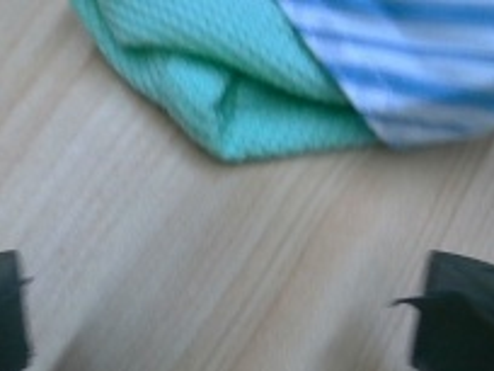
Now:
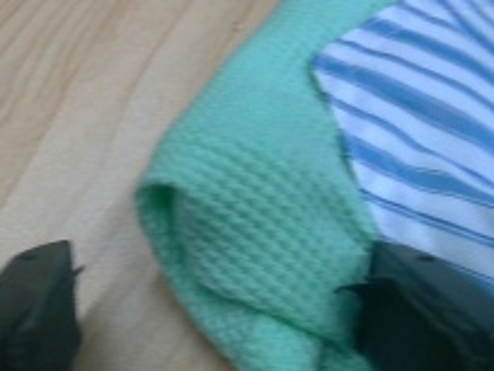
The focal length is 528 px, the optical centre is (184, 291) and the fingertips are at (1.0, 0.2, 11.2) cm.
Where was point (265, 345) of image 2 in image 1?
[186, 76]
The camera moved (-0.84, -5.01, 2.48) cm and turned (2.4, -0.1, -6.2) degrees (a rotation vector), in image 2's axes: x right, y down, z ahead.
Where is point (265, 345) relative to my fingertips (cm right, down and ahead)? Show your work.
Match in image 1: (186, 76)
Lens distortion: small
With the camera's turn undone = (186, 76) rotated by (-2.4, 0.1, 6.2) degrees = (209, 103)
Disparity in y = 103 - 345 = -242 px
Pixels from centre = 103 - 291 = -188 px
Depth = (focal length · move down - pixels from centre · move ahead) / disparity = (528 · (-5.01) - (-188) · 2.48) / (-242) = (-2645.28 - (-466.24)) / (-242) = -2179.04 / (-242) = 9.0 cm
Right of the camera = (x - centre x) · depth / focal length = (265 - 184) · 9.0 / 528 = 1.4 cm
Down from the camera = (y - centre y) · depth / focal length = (345 - 291) · 9.0 / 528 = 0.9 cm
Offset = (right, down, depth) - fingertips = (1.4, 0.9, 9.0) - (1.0, 0.2, 11.2) = (0.4, 0.7, -2.2) cm
Would closing now pinch that exact spot? yes
